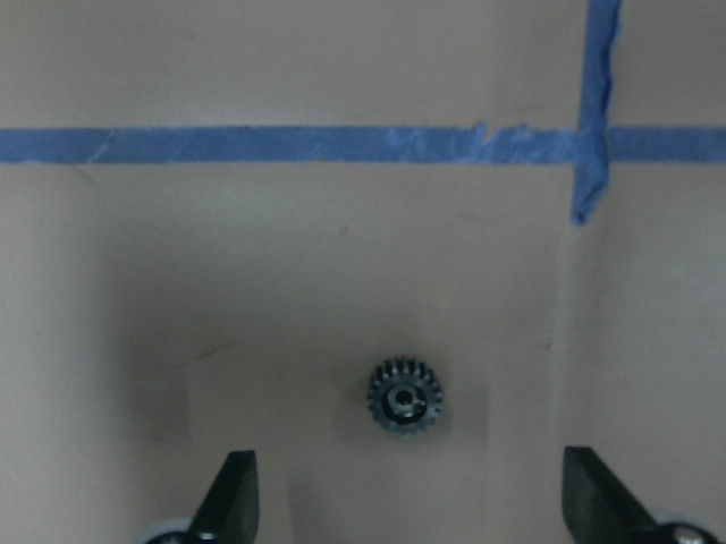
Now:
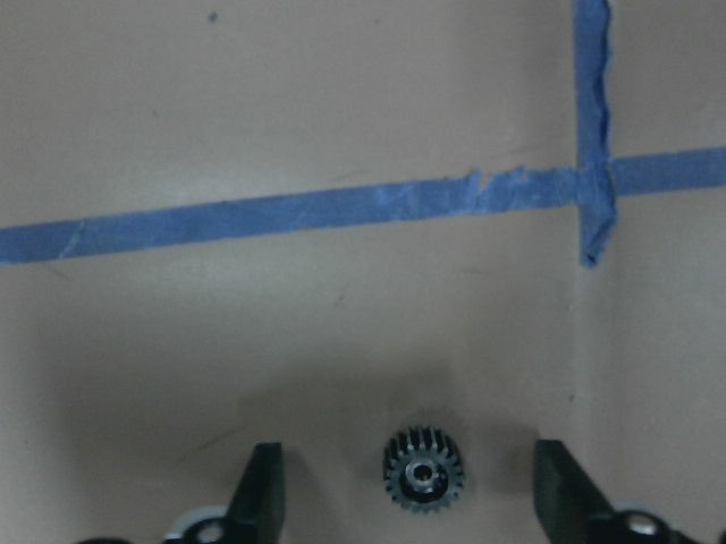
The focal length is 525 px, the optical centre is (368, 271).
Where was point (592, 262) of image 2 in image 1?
[581, 220]
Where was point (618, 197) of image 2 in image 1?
[612, 163]
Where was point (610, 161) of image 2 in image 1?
[608, 128]
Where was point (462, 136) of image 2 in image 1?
[474, 89]
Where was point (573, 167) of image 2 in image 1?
[573, 129]
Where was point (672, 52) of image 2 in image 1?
[677, 31]
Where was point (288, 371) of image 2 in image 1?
[289, 293]
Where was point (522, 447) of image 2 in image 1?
[499, 383]
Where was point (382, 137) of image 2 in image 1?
[400, 82]
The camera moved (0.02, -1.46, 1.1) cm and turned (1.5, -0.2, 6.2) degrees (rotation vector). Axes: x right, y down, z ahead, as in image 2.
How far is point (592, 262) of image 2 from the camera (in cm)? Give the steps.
Same point in image 1: (581, 220)
Lens distortion: small
Corrected for the turn = (581, 220) rotated by (-1.5, 0.2, -6.2) degrees = (577, 211)
Parallax in y = 211 - 262 = -51 px
Pixels from centre = 211 - 271 = -60 px
Depth = (focal length * move down - pixels from centre * move ahead) / parallax = (525 * (-1.46) - (-60) * 1.1) / (-51) = (-766.5 - (-66)) / (-51) = -700.5 / (-51) = 13.7 cm
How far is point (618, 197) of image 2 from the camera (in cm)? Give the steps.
Same point in image 1: (612, 163)
Lens distortion: small
Corrected for the turn = (612, 163) rotated by (-1.5, 0.2, -6.2) degrees = (601, 151)
Parallax in y = 151 - 197 = -46 px
Pixels from centre = 151 - 271 = -120 px
Depth = (focal length * move down - pixels from centre * move ahead) / parallax = (525 * (-1.46) - (-120) * 1.1) / (-46) = (-766.5 - (-132)) / (-46) = -634.5 / (-46) = 13.8 cm
